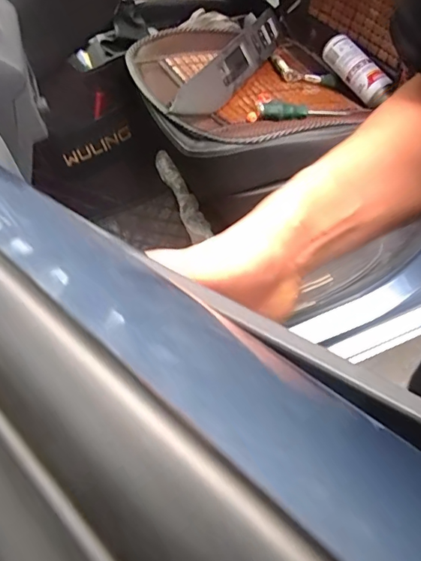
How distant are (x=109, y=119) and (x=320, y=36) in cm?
55.5

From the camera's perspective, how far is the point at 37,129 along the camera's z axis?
1.882 ft

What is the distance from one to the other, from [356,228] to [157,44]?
2.736 ft

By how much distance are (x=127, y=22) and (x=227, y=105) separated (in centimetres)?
38.8

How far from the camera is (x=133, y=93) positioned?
1.05 metres

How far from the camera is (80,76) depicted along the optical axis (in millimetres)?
1002

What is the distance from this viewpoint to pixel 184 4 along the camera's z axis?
1143 mm

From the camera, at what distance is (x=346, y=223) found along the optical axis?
0.30 metres

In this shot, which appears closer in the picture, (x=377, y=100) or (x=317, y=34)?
(x=377, y=100)

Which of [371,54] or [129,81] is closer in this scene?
[371,54]

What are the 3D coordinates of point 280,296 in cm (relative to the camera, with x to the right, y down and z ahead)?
(4.1, 0.9, 28.1)

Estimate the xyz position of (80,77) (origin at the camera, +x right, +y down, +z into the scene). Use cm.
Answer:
(-27.0, -42.6, 100.4)

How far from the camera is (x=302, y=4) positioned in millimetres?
1120

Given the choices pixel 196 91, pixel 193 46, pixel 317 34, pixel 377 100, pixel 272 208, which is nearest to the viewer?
pixel 272 208

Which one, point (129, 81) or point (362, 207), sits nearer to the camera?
point (362, 207)

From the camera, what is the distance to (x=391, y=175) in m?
0.31

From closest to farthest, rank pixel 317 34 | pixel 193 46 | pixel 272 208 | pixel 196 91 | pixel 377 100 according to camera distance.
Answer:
pixel 272 208
pixel 196 91
pixel 377 100
pixel 193 46
pixel 317 34

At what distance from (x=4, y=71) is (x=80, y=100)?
57.4 centimetres

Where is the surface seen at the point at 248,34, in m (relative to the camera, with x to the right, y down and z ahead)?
(0.074, -0.486, 0.919)

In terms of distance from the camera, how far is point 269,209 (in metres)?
0.28

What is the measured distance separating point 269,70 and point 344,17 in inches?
7.70

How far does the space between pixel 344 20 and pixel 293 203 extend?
853 mm

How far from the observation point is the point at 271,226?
0.27 metres
